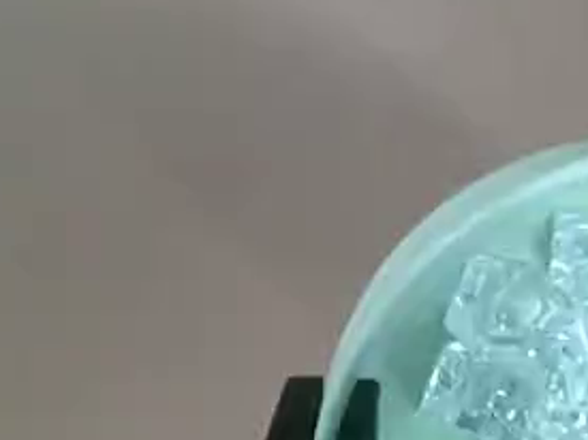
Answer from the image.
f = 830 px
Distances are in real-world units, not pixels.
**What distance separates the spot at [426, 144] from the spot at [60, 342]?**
Around 233 mm, point to point.

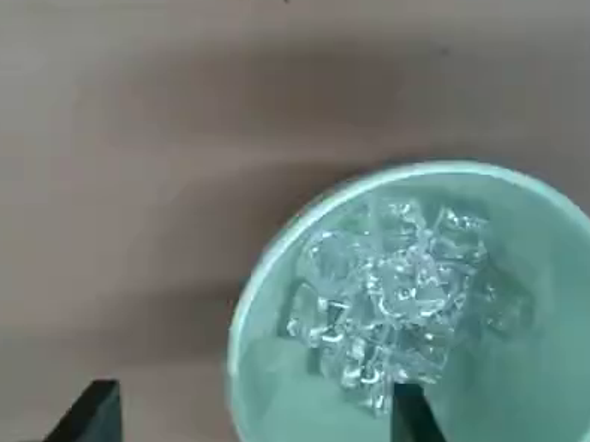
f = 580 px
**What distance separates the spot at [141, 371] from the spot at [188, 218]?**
Around 62 mm, point to point.

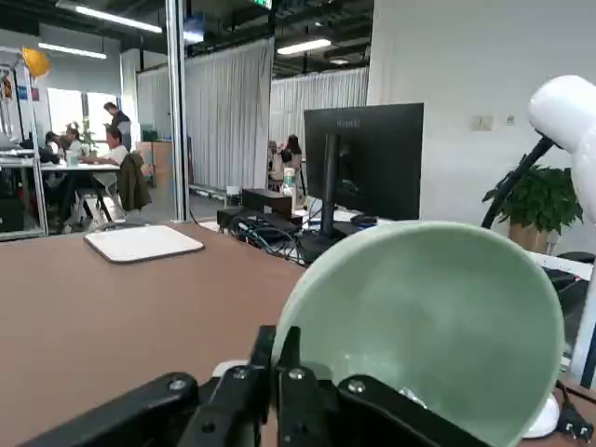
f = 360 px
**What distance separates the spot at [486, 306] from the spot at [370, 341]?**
Around 58 mm, point to point.

